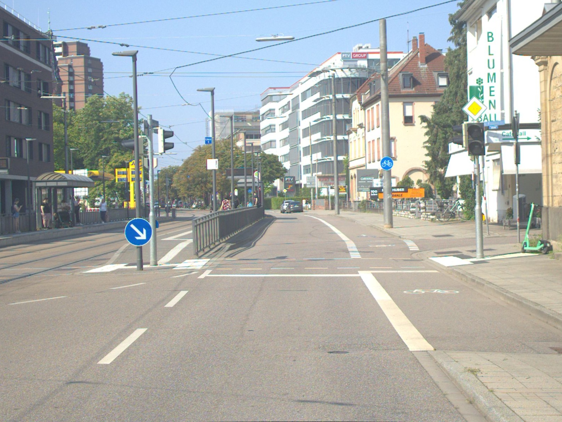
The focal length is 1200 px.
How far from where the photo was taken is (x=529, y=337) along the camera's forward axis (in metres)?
13.9

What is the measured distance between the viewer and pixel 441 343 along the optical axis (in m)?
13.1

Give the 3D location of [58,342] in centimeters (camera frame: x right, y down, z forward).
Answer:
(-247, 145, 1335)

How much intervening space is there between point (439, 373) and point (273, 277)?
13344mm

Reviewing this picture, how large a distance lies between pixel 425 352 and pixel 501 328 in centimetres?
282

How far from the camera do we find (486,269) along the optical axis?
2528 cm

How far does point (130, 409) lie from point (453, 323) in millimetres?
7399

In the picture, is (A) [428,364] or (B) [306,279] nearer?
(A) [428,364]

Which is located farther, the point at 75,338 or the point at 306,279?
the point at 306,279

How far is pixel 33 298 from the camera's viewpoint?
2025 cm

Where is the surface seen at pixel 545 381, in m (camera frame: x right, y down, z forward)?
(2.20, 1.41, 9.97)

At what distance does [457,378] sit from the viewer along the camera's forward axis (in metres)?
10.3

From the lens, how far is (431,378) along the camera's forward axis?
1049 centimetres

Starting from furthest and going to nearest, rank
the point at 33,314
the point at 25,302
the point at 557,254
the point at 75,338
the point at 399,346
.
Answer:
the point at 557,254 → the point at 25,302 → the point at 33,314 → the point at 75,338 → the point at 399,346

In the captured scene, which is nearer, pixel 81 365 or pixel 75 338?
pixel 81 365

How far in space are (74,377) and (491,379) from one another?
3603mm

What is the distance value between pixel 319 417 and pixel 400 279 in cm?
1489

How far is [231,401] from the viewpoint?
9.21 meters

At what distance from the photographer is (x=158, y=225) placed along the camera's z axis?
2592cm

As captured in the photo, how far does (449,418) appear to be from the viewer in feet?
28.1

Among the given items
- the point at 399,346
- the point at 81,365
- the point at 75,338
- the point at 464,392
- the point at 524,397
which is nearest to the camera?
the point at 524,397

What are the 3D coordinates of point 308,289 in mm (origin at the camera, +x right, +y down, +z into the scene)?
(486, 1358, 20992)

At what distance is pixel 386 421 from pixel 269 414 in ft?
2.96
